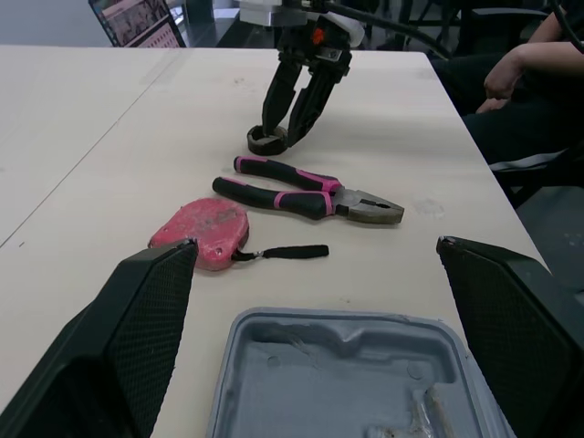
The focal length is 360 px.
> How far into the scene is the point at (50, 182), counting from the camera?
Approximately 34.4 cm.
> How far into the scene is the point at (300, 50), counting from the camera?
Approximately 29.9 cm.
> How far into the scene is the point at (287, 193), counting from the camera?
Approximately 29.7 cm.
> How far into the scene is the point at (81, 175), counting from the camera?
Approximately 35.1 cm.
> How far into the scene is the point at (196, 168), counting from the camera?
Approximately 35.5 cm.
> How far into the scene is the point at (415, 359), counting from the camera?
Approximately 19.7 cm.
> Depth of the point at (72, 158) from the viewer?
Approximately 37.5 cm.
